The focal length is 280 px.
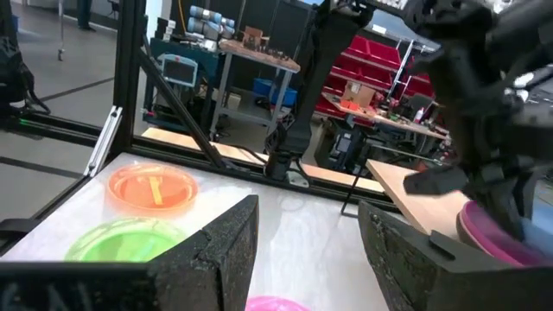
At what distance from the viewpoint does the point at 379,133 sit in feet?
10.065

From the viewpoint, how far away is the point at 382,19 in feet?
13.234

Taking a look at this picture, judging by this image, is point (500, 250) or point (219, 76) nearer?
point (500, 250)

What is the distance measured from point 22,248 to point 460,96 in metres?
0.527

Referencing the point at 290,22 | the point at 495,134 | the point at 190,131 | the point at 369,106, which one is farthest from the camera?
the point at 290,22

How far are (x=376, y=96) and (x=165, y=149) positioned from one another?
3.015 m

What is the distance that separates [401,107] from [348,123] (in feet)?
2.235

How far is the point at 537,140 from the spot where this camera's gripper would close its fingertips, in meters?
0.250

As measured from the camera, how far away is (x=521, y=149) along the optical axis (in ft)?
0.828

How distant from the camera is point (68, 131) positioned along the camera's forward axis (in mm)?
597

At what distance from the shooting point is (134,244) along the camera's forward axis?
392 millimetres

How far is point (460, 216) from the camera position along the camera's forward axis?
361mm

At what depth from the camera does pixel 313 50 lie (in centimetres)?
53.8

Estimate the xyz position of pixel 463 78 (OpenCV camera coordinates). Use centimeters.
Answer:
(18.2, -7.7, 27.2)

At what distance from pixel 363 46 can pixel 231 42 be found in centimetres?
211.2

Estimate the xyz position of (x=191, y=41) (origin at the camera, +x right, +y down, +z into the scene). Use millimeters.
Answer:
(-757, -1004, 2437)

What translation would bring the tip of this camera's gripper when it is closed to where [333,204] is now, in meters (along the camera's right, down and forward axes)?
(0.121, 0.095, 0.556)

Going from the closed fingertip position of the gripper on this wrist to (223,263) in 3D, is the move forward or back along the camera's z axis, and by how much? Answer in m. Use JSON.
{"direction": "back", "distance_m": 0.045}

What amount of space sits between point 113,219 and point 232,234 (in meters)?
0.433

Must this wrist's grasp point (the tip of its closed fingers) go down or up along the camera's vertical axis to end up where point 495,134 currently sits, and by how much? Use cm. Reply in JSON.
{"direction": "up", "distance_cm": 4.0}

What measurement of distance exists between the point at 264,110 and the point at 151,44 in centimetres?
130.2

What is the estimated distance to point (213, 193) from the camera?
1.859 feet

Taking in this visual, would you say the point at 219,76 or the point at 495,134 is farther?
the point at 219,76

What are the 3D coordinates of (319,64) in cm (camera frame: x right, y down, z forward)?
(8.0, -17.9, 54.2)

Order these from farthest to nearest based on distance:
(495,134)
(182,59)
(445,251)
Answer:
(182,59), (495,134), (445,251)

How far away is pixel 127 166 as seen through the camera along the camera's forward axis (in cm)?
56.1

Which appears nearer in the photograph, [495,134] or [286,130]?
[495,134]
